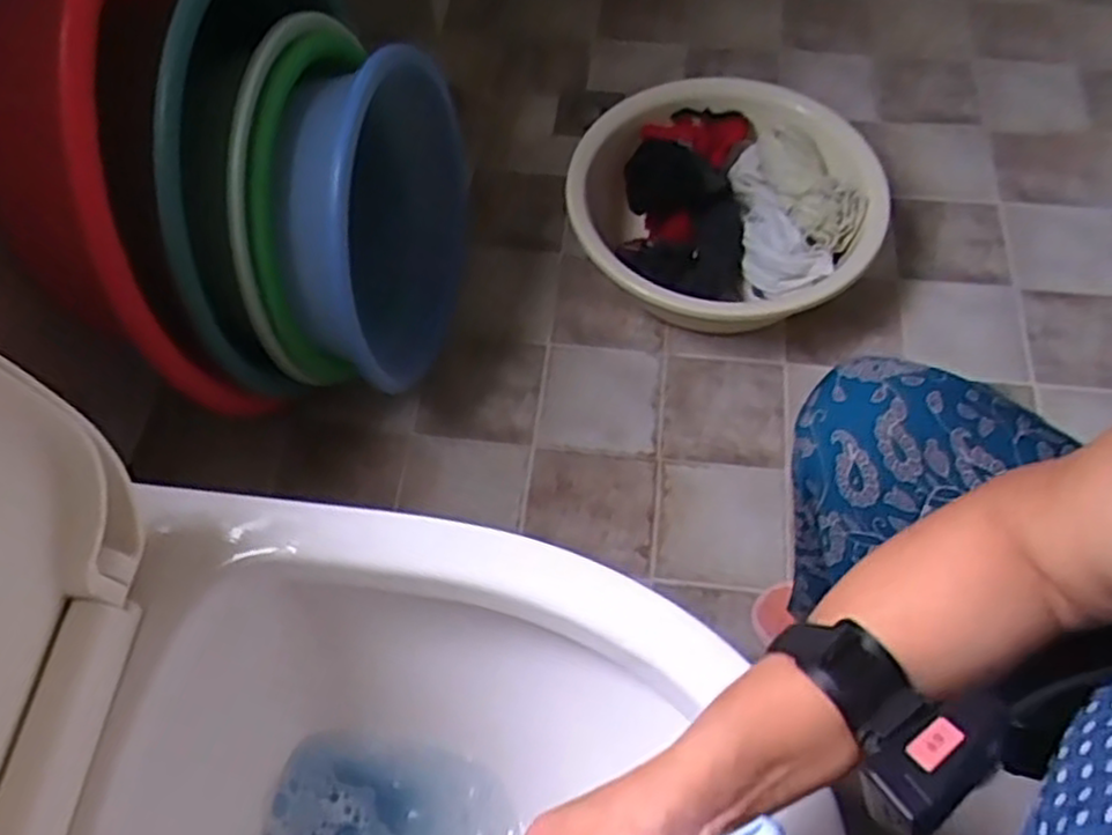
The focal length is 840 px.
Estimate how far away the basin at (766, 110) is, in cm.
105.4
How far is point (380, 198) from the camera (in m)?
0.885
